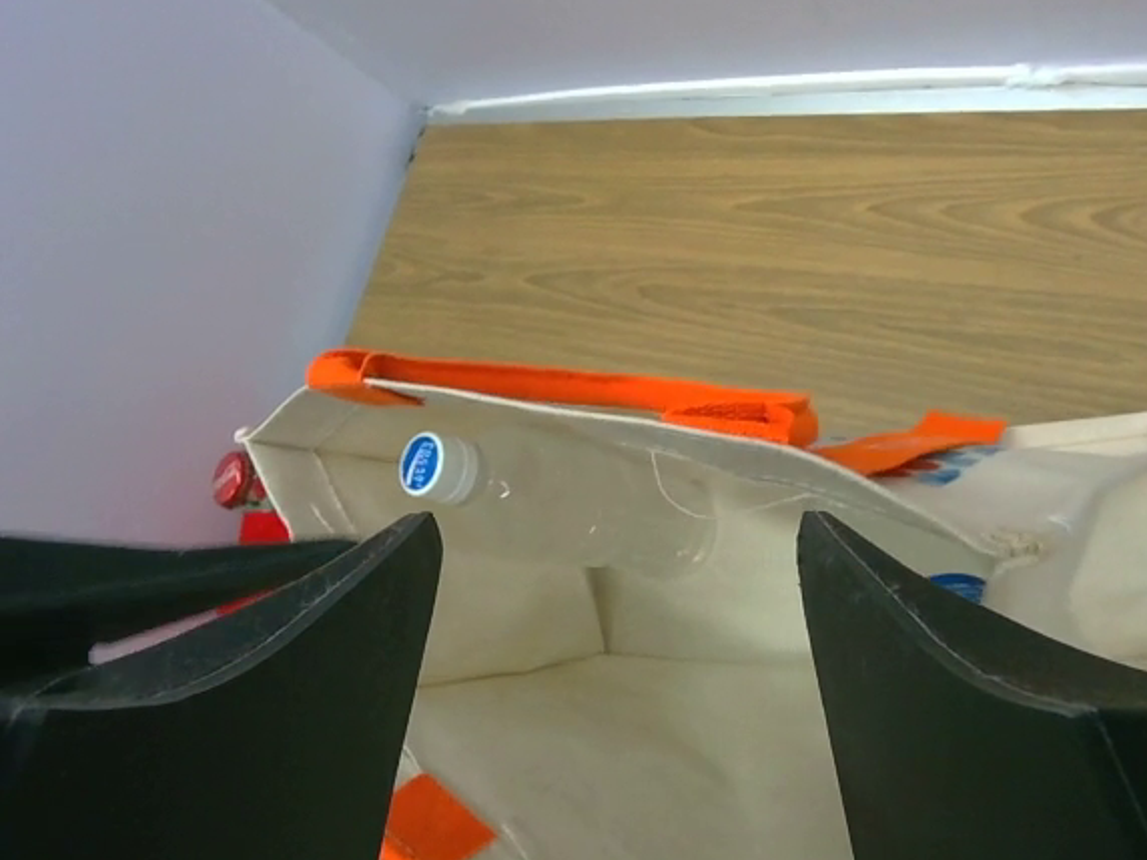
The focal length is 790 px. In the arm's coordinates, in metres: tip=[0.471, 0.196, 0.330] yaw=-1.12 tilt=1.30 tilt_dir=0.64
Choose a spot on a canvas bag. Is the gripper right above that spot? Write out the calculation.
Canvas bag: at (616, 736)
Going straight down, the gripper lands at: (986, 646)
Gap right in the picture ≈ -0.149 m
Gap up in the picture ≈ -0.039 m
Picture right, in the arm's axes = (cos(yaw), sin(yaw)) = (cos(-1.12), sin(-1.12)) = (0.436, -0.900)
Picture up, in the arm's axes = (-sin(yaw), cos(yaw)) = (0.900, 0.436)
Move = gap right × picture right + gap up × picture up = -0.149 × (0.436, -0.900) + (-0.039) × (0.900, 0.436) = (-0.100, 0.117) m
Goal = tip + move = (0.471, 0.196) + (-0.100, 0.117) = (0.371, 0.313) m
Distance to move = √((-0.100)² + 0.117²) = 0.154 m
Lined up (within 0.02 m)? 0.154 ≥ 0.02, so no
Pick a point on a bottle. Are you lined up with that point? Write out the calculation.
Bottle: at (622, 522)
Going straight down, the gripper lands at: (986, 646)
Gap right in the picture ≈ -0.165 m
Gap up in the picture ≈ 0.072 m
Picture right, in the arm's axes = (cos(yaw), sin(yaw)) = (cos(-1.12), sin(-1.12)) = (0.436, -0.900)
Picture up, in the arm's axes = (-sin(yaw), cos(yaw)) = (0.900, 0.436)
Move = gap right × picture right + gap up × picture up = -0.165 × (0.436, -0.900) + 0.072 × (0.900, 0.436) = (-0.007, 0.180) m
Goal = tip + move = (0.471, 0.196) + (-0.007, 0.180) = (0.464, 0.376) m
Distance to move = √((-0.007)² + 0.180²) = 0.180 m
Lined up (within 0.02 m)? 0.180 ≥ 0.02, so no
